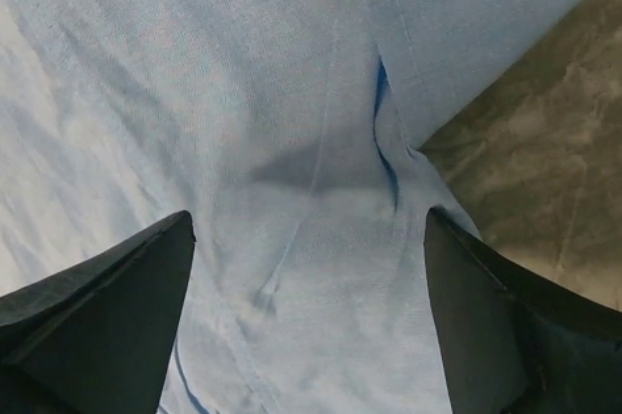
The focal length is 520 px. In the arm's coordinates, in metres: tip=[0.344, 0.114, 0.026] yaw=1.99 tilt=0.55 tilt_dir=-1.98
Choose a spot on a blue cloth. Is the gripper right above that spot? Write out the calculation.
Blue cloth: pixel (143, 34)
Spot straight below the gripper: (326, 202)
Offset right in the picture ≈ -0.060 m
Offset up in the picture ≈ 0.047 m
Picture right, in the arm's axes = (cos(yaw), sin(yaw)) = (cos(1.99), sin(1.99)) = (-0.407, 0.913)
Picture up, in the arm's axes = (-sin(yaw), cos(yaw)) = (-0.913, -0.407)
Move = offset right * picture right + offset up * picture up = -0.060 * (-0.407, 0.913) + 0.047 * (-0.913, -0.407) = (-0.018, -0.074) m
New position = tip + move = (0.344, 0.114) + (-0.018, -0.074) = (0.326, 0.040) m
Length of the move = sqrt((-0.018)^2 + (-0.074)^2) = 0.076 m
Lined up (within 0.02 m)? 0.076 >= 0.02, so no
